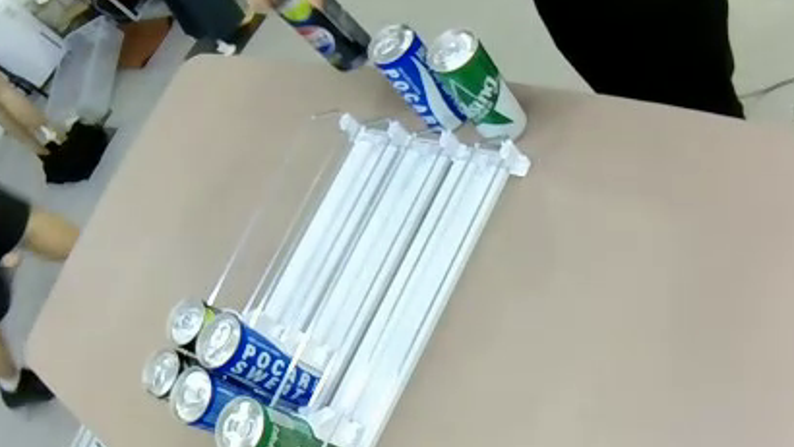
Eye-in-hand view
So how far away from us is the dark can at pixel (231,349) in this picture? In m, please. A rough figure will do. around 0.60 m
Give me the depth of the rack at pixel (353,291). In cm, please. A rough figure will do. around 73 cm
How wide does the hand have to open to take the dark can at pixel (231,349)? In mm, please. around 48 mm
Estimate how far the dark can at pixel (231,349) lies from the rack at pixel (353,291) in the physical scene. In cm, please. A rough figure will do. around 17 cm
